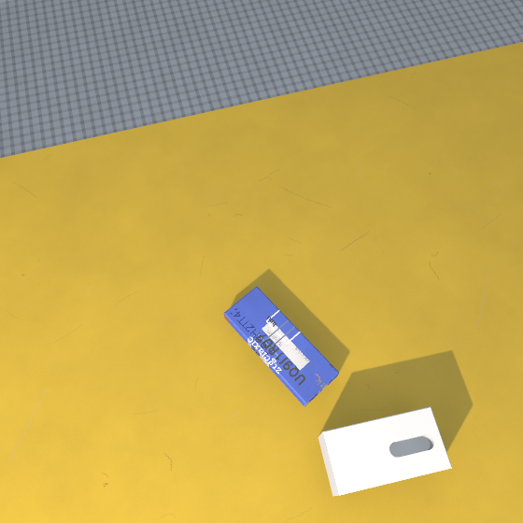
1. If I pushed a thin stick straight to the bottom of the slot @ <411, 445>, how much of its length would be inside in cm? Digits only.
0.7
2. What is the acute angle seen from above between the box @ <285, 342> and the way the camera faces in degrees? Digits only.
41
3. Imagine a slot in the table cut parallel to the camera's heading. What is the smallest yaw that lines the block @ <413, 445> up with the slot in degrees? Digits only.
78
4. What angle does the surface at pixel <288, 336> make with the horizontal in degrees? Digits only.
0
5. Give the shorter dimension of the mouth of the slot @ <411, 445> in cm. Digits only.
0.9
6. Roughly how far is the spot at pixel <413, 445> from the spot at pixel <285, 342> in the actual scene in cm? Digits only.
10.1
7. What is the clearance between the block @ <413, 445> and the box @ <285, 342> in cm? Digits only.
2.1
